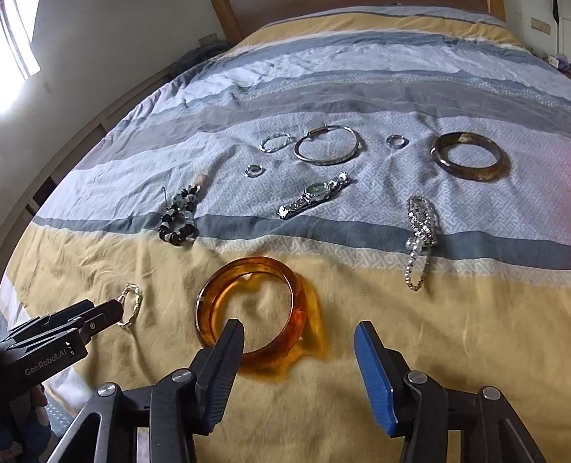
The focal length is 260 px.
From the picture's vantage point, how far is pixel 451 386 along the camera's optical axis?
98mm

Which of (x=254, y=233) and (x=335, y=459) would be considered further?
(x=254, y=233)

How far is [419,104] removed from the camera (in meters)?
0.285

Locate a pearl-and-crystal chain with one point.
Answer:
[420, 234]

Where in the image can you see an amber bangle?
(256, 317)

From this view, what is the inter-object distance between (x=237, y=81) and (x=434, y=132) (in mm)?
574

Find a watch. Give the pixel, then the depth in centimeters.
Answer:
(314, 194), 22.1 centimeters

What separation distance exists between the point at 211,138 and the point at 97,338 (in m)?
0.299

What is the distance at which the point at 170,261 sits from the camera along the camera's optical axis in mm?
214

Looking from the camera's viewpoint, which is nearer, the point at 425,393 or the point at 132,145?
the point at 425,393

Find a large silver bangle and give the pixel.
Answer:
[327,144]

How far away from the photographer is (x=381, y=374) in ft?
0.236

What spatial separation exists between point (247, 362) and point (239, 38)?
6.611 ft

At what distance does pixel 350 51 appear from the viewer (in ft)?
1.980

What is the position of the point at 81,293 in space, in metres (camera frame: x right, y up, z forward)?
(-0.246, -0.066, 0.238)

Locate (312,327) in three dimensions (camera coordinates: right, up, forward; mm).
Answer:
(16, -55, 143)

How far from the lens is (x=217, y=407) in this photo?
6.7 cm

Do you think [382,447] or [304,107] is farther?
[304,107]

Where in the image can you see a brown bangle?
(468, 156)

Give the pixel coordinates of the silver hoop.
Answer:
[130, 304]

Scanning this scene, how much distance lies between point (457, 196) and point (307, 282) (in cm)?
13.7

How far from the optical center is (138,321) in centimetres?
18.2

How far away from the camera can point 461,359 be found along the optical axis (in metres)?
0.105
